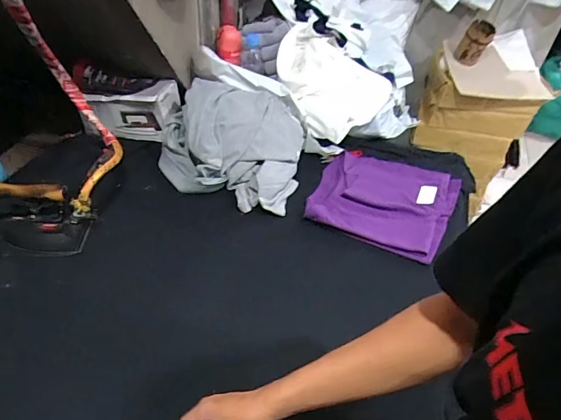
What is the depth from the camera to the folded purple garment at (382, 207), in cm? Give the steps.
Opposite edges: (322, 173), (449, 222)
Real span parallel to the image plane ≈ 30.3 cm
Apparent span = √((449 - 322)² + (222 - 173)²) = 136 px
Focal length ≈ 420 px
Depth = focal length · real span / apparent span = 420 · 30.3 / 136 = 93.6 cm
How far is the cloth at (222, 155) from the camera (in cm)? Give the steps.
Opposite edges: (164, 131), (300, 158)
Real span parallel to the image plane ≈ 31.9 cm
Apparent span = √((300 - 164)² + (158 - 131)²) = 139 px
Depth = focal length · real span / apparent span = 420 · 31.9 / 139 = 96.4 cm
